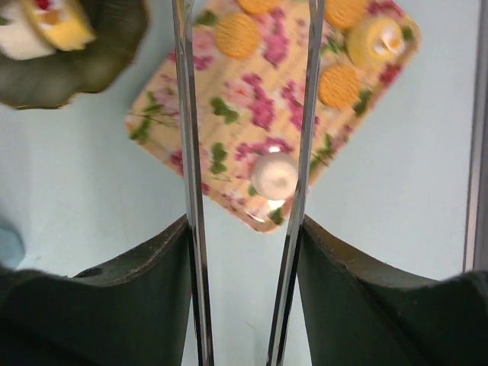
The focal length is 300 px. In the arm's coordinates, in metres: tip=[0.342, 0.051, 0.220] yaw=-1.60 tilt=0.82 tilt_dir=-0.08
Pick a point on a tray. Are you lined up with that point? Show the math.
Tray: pixel (249, 98)
Spot straight below the gripper: (239, 186)
Offset right in the picture ≈ 0.013 m
Offset up in the picture ≈ 0.099 m
Picture right, in the arm's axes = (cos(yaw), sin(yaw)) = (cos(-1.60), sin(-1.60)) = (-0.029, -1.000)
Picture up, in the arm's axes = (-sin(yaw), cos(yaw)) = (1.000, -0.029)
Move = offset right · picture right + offset up · picture up = 0.013 · (-0.029, -1.000) + 0.099 · (1.000, -0.029) = (0.099, -0.016) m
New position = tip + move = (0.342, 0.051) + (0.099, -0.016) = (0.441, 0.035) m
Distance to move = √(0.099² + (-0.016)²) = 0.100 m
Lined up (within 0.02 m)? 0.100 ≥ 0.02, so no
